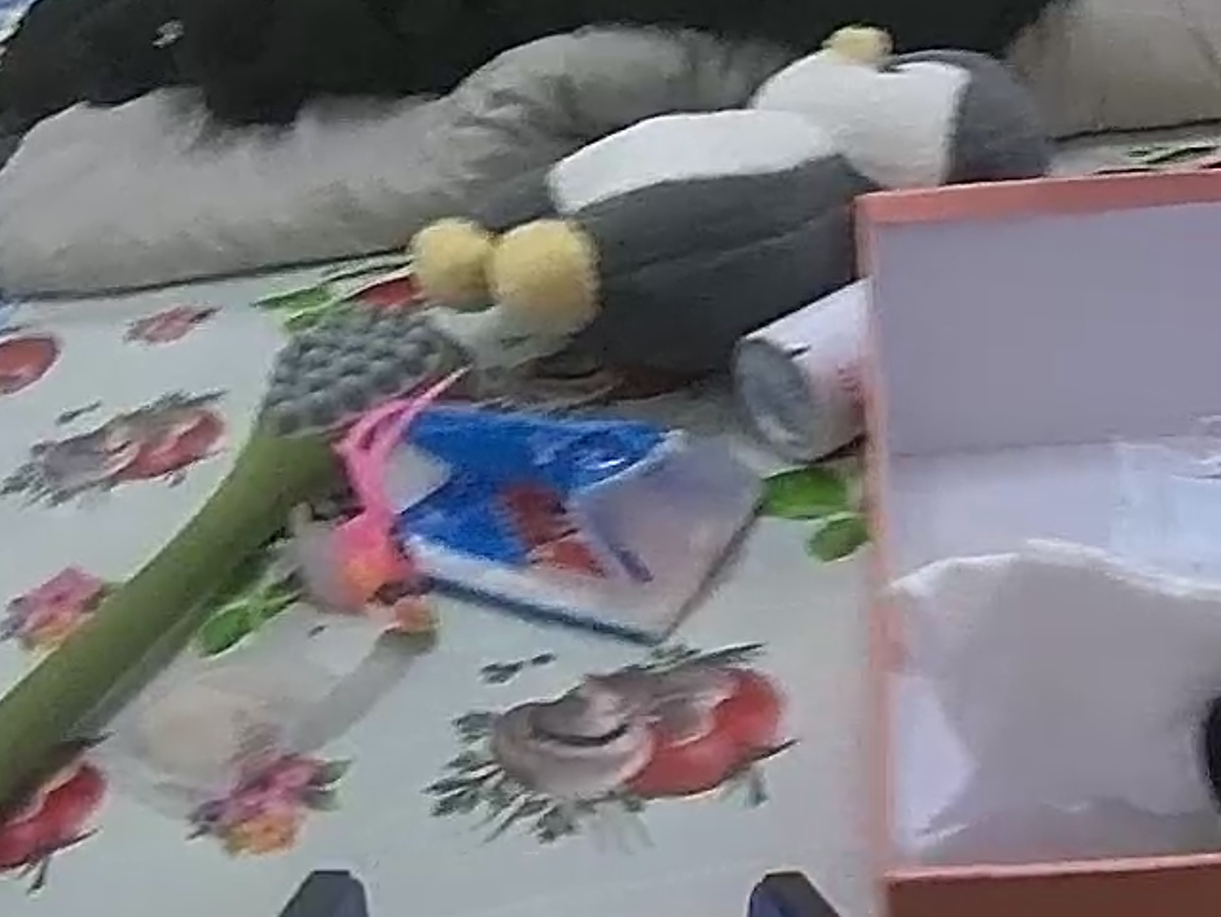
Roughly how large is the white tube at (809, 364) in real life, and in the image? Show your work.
Actual size ≈ 5.9 cm
Edges: (785, 316), (850, 445)
Size in the image = √((850 − 785)² + (445 − 316)²) = 144 px
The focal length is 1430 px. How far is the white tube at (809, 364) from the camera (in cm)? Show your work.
Depth = focal length × actual size / size in the image = 1430 × 5.9 / 144 = 58.6 cm
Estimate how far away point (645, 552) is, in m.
0.524
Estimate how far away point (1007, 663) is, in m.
0.344
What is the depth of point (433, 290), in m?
0.678
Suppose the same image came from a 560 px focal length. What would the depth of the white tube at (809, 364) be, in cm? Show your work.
Depth = focal length × actual size / size in the image = 560 × 5.9 / 144 = 22.9 cm
